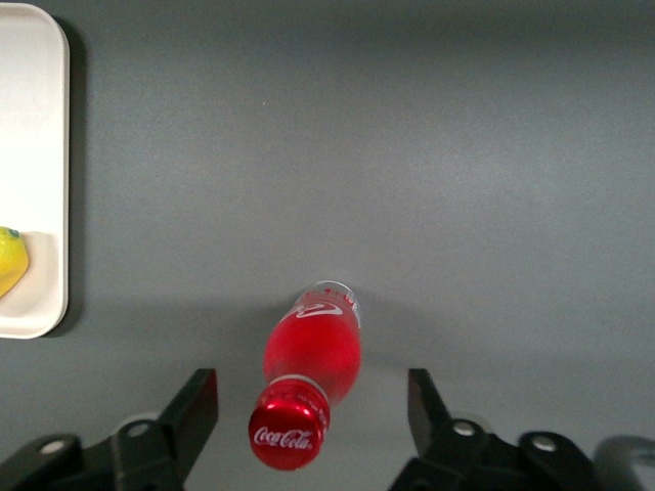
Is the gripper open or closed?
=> The gripper is open, with its two fingers spread apart.
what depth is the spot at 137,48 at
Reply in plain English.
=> The camera is 12.4 inches from the spot at 137,48.
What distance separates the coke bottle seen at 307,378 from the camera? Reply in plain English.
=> Its depth is about 5.7 inches.
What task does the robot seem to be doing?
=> Reaching to pick up a bottle
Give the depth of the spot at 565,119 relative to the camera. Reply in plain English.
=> The spot at 565,119 sits about 11.8 inches away.
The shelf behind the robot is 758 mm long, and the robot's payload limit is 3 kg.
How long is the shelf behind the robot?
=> 758 mm
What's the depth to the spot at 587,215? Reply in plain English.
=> Close to 11.9 inches.
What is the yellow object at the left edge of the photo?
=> It looks like a lemon, possibly a toy one.
